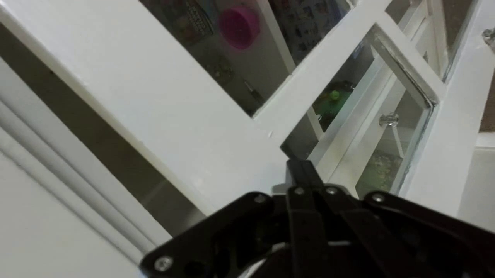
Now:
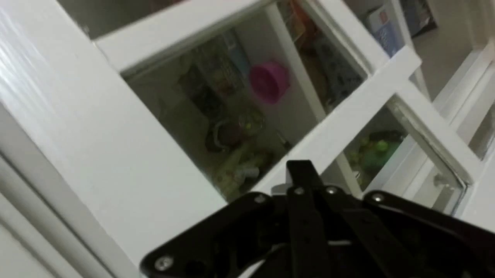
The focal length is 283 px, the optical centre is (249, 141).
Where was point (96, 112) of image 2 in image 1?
[109, 21]
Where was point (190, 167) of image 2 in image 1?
[206, 79]
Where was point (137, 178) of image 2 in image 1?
[159, 87]
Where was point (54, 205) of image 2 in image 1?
[46, 136]
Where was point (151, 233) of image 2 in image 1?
[180, 137]
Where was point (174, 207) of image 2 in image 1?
[197, 115]
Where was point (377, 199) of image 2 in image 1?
on the gripper
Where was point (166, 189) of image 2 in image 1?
[187, 98]
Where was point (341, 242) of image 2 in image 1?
on the gripper
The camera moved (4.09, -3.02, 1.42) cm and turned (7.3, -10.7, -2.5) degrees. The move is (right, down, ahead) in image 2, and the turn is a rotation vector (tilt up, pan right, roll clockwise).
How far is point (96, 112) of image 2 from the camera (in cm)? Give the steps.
Same point in image 1: (109, 21)
Lens distortion: small
With the camera's turn undone = (109, 21) rotated by (-7.3, 10.7, 2.5) degrees = (178, 64)
Disparity in x = 178 - 96 = 82 px
Pixels from centre = 178 - 249 = -71 px
Depth = (focal length * move right - pixels from centre * move ahead) / disparity = (283 * 4.09 - (-71) * 1.42) / 82 = (1157.47 - (-100.82)) / 82 = 1258.29 / 82 = 15.3 cm
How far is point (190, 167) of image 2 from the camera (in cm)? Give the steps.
Same point in image 1: (206, 79)
Lens distortion: small
With the camera's turn undone = (206, 79) rotated by (-7.3, 10.7, 2.5) degrees = (261, 116)
Disparity in x = 261 - 190 = 71 px
Pixels from centre = 261 - 249 = 12 px
Depth = (focal length * move right - pixels from centre * move ahead) / disparity = (283 * 4.09 - 12 * 1.42) / 71 = (1157.47 - 17.04) / 71 = 1140.43 / 71 = 16.1 cm
